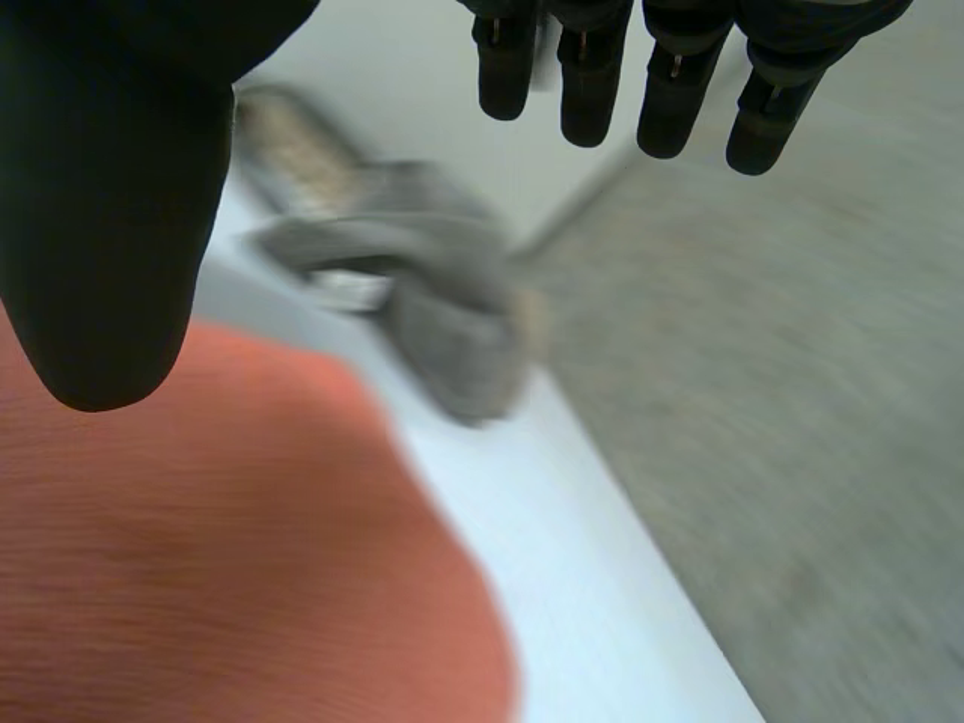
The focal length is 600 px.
Q: Longest visible extent of the white care label?
A: 0.059 m
Q: What's the distance from my viewpoint to the white care label?
A: 0.436 m
